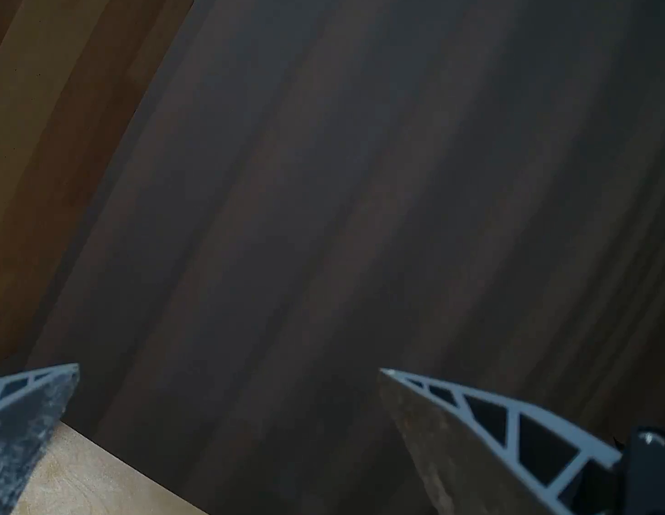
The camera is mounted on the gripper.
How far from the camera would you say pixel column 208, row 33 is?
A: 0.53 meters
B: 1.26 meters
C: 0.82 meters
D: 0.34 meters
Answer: C
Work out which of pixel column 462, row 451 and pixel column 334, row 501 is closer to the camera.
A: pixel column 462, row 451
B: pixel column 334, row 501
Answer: A
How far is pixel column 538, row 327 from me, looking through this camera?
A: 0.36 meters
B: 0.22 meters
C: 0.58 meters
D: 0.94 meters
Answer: D
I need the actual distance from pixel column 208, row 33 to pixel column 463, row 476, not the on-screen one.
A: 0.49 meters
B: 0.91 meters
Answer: B
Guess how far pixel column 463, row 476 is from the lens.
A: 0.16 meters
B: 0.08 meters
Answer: B
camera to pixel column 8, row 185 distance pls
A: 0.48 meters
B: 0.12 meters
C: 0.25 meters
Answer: C
